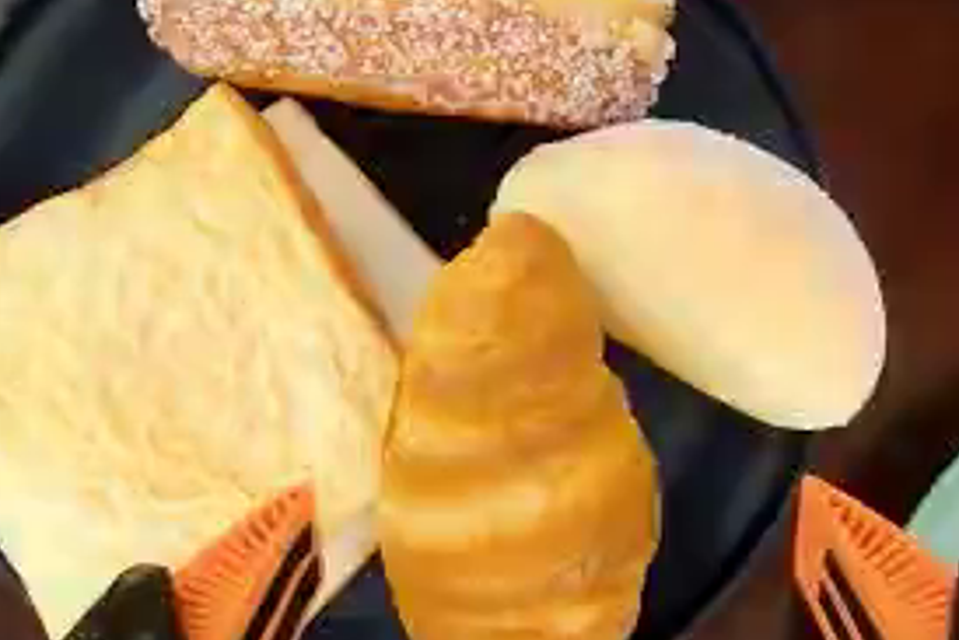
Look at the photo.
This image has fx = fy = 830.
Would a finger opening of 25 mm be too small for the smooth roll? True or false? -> true
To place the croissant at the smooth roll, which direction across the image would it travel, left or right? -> right
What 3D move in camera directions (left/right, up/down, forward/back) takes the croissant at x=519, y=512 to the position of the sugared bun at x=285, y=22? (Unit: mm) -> 55 mm to the left, then 112 mm up, then 14 mm forward
